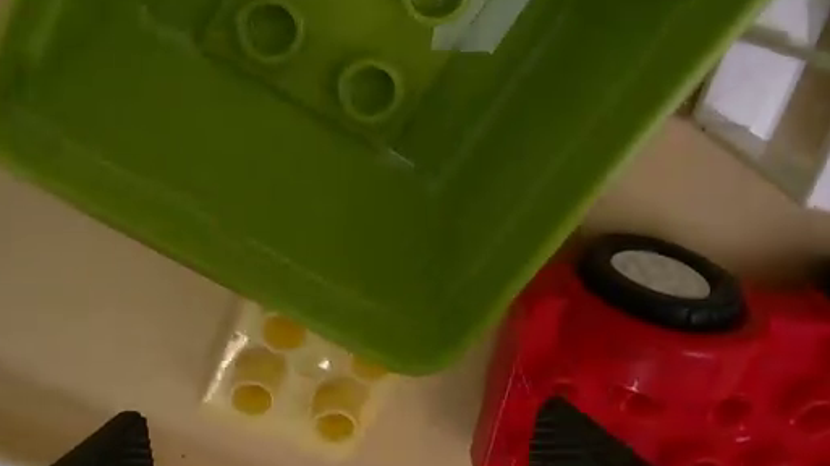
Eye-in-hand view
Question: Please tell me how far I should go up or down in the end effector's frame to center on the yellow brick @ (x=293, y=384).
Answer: 0.8in down

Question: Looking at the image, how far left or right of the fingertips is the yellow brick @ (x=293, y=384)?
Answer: 0.4in left

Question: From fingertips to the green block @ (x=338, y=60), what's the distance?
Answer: Approximately 2.3in

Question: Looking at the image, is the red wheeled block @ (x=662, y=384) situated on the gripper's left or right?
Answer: Right

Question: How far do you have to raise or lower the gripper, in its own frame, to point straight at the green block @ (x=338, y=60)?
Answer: 2.0in up

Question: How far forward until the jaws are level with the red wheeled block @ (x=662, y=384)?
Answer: Approximately 0.7in

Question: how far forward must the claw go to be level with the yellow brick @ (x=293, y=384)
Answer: Approximately 1.4in

